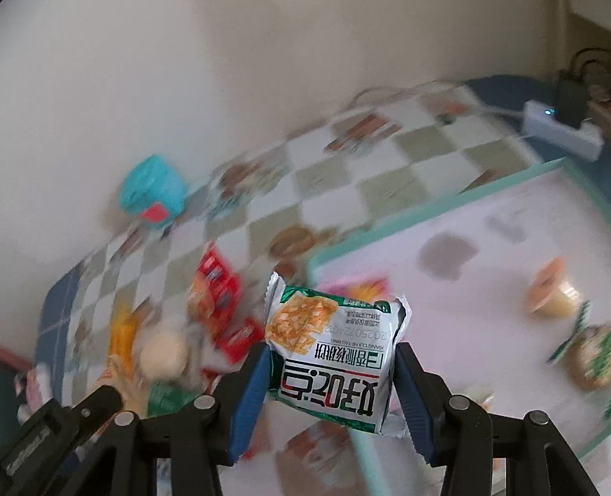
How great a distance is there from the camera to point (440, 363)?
178 millimetres

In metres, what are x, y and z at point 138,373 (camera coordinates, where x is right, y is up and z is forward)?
(-0.180, -0.126, 0.240)

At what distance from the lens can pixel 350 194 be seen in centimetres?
30.1

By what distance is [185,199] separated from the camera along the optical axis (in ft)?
1.410

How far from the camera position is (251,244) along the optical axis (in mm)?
315

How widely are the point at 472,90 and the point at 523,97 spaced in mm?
87

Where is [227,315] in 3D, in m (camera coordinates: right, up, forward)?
(-0.070, -0.059, 0.241)

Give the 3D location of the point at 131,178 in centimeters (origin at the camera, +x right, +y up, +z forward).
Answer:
(-26.7, 11.2, 36.7)

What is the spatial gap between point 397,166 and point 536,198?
0.159 metres

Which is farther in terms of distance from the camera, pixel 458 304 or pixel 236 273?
pixel 236 273

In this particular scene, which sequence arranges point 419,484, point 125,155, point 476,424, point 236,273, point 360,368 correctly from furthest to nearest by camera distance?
point 125,155 > point 236,273 > point 419,484 > point 360,368 > point 476,424

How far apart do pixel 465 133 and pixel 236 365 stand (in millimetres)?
368

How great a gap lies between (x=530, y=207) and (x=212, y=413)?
0.298 m

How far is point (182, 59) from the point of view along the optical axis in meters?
0.296

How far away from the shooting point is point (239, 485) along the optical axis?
175 mm

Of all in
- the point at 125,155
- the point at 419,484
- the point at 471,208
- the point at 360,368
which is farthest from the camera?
the point at 125,155

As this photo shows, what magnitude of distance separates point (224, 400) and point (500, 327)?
20.0cm

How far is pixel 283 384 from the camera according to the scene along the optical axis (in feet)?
0.345

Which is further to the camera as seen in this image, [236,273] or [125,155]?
[125,155]

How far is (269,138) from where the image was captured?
41.6 cm

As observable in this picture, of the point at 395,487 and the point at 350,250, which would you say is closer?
the point at 395,487

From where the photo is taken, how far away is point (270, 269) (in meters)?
0.285

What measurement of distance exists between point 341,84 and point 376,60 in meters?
0.066
